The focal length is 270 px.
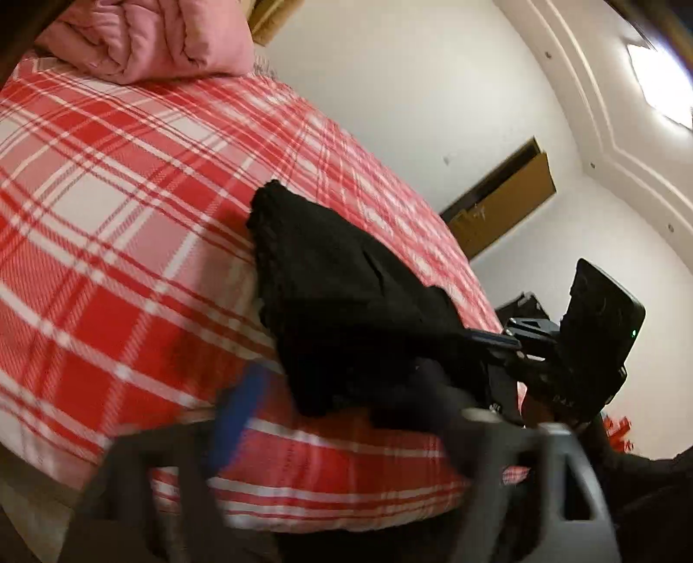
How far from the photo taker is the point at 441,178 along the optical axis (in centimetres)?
237.1

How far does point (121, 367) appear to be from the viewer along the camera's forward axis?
0.096 meters

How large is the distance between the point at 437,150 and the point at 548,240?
1.669 meters

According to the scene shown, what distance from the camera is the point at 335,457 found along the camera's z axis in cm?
15.9

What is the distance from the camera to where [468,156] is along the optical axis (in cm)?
218.3

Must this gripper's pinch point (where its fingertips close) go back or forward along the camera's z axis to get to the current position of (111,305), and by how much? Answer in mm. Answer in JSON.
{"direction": "back", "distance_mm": 28}

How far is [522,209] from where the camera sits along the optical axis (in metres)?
2.448

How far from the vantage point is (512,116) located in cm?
180.2

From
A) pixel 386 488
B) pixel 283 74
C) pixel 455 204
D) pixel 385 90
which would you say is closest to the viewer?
pixel 386 488

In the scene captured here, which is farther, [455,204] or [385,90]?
[455,204]

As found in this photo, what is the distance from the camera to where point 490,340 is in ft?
0.559

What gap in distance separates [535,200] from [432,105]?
1716 millimetres

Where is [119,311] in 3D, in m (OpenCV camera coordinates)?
(-0.116, 0.009, 0.105)

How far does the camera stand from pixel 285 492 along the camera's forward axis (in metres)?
0.126

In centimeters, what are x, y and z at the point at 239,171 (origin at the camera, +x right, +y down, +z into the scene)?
(-10.2, -12.7, 23.9)

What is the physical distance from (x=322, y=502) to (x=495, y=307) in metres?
3.035

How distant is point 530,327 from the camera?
0.201 m

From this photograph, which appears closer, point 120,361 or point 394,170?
point 120,361

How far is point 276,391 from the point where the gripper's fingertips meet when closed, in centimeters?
5.3

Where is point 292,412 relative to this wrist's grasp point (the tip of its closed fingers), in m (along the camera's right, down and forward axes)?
(-0.029, 0.040, 0.025)

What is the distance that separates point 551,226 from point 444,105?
6.179 feet

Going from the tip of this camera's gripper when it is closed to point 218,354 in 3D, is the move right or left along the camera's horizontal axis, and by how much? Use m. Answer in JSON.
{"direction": "left", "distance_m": 0.069}

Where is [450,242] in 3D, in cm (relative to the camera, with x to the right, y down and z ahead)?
(59.0, -27.4, 128.8)

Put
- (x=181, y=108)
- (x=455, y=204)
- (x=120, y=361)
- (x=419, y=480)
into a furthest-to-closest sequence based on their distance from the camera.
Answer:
(x=455, y=204) → (x=181, y=108) → (x=419, y=480) → (x=120, y=361)

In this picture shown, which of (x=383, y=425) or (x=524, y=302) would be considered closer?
(x=383, y=425)

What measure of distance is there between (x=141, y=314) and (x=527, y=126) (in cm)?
329.9

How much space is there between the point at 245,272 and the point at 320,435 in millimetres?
124
